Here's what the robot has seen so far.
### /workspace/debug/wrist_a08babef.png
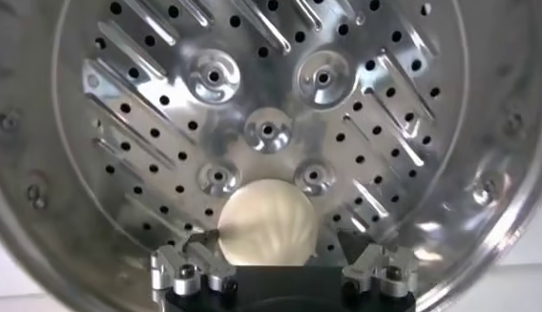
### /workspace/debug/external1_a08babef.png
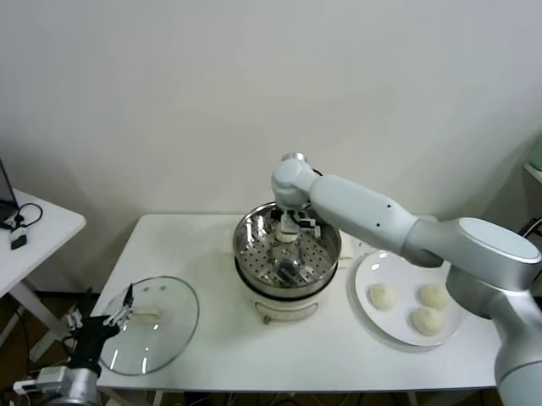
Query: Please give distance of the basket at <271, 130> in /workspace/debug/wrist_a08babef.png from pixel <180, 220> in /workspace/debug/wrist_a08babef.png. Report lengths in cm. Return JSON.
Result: {"answer_cm": 10.6}
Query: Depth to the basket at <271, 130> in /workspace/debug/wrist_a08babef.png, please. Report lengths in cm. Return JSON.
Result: {"answer_cm": 22.5}
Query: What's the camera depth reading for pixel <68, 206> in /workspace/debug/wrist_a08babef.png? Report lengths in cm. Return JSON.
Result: {"answer_cm": 21.1}
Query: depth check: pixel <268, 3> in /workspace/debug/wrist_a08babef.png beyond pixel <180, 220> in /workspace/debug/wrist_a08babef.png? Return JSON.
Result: {"answer": false}
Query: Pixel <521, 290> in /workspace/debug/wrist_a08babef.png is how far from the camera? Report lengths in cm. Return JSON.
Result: {"answer_cm": 46.7}
